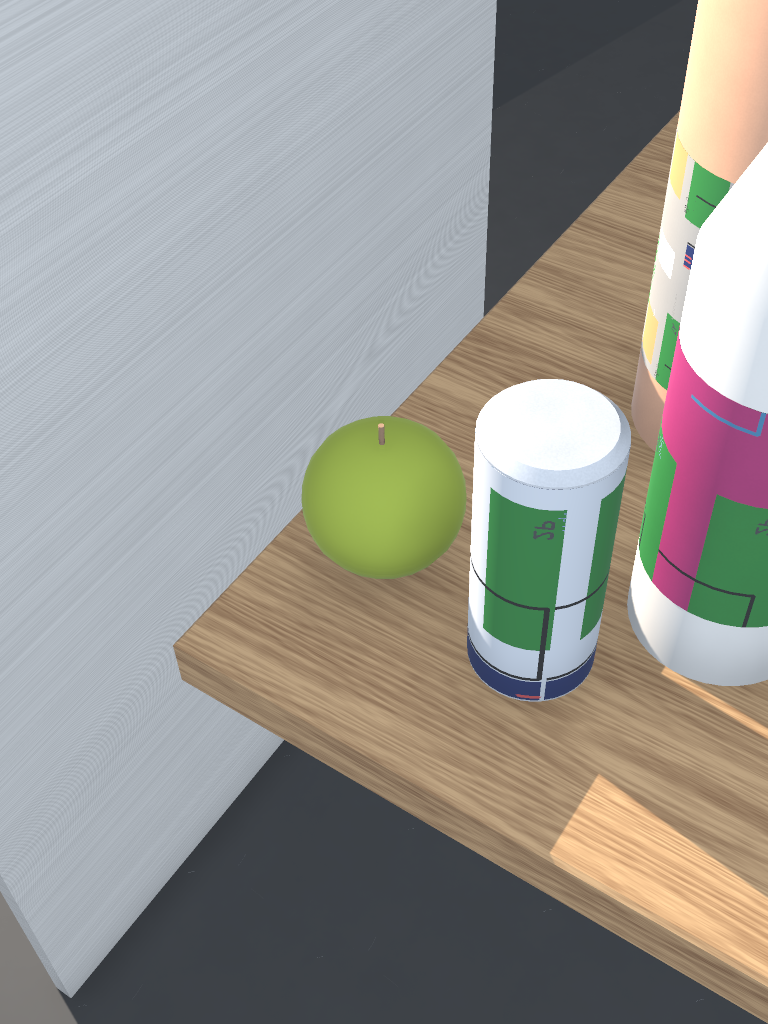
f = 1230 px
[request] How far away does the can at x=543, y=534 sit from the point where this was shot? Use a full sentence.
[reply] As far as I can tell, the can at x=543, y=534 is 17 inches from the camera.
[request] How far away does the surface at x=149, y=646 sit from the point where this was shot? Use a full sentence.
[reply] As far as I can tell, the surface at x=149, y=646 is 42 inches from the camera.
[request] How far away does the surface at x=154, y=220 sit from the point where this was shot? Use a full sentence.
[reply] As far as I can tell, the surface at x=154, y=220 is 33 inches from the camera.
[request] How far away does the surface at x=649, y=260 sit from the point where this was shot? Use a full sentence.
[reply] As far as I can tell, the surface at x=649, y=260 is 27 inches from the camera.
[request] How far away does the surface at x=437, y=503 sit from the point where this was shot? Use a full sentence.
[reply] As far as I can tell, the surface at x=437, y=503 is 20 inches from the camera.
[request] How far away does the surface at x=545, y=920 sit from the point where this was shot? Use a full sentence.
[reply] As far as I can tell, the surface at x=545, y=920 is 50 inches from the camera.
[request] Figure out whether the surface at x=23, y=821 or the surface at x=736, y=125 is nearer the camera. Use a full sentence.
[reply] Between the surface at x=736, y=125 and the surface at x=23, y=821, the one closer to the camera is the surface at x=736, y=125.
